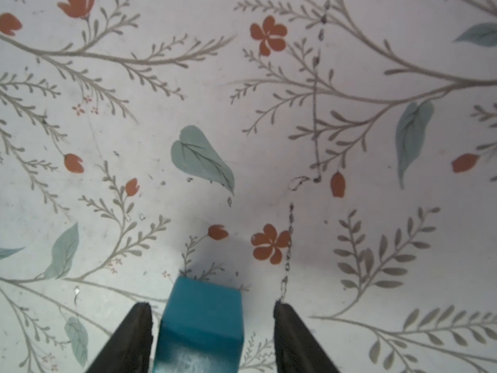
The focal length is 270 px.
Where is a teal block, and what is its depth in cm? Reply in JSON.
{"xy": [199, 344], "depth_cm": 9.0}
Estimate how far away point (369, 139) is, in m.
0.110
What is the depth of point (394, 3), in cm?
10.4
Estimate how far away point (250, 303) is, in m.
0.120
